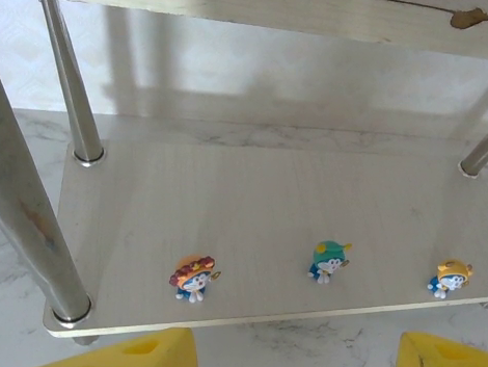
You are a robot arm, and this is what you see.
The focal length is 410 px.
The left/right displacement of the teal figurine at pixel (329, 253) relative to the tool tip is 0.026 meters to the right.
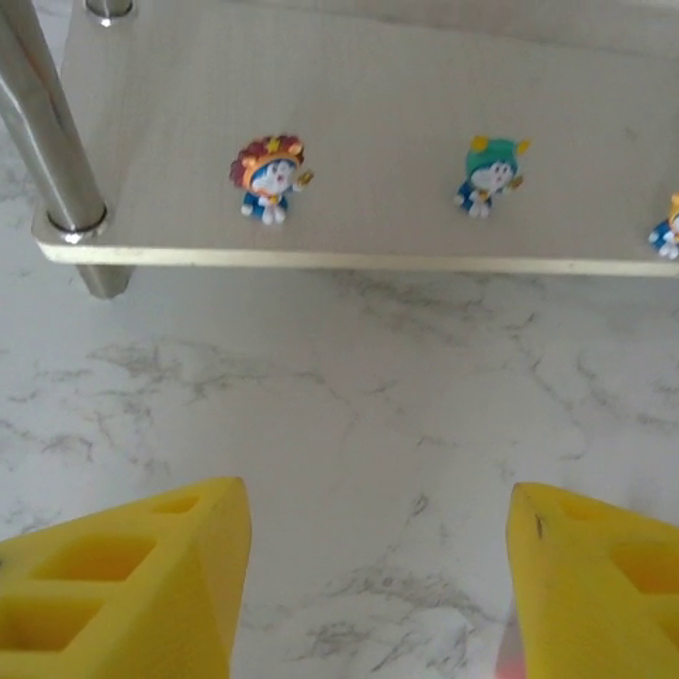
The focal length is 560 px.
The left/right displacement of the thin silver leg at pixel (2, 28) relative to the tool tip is 0.125 meters to the left.
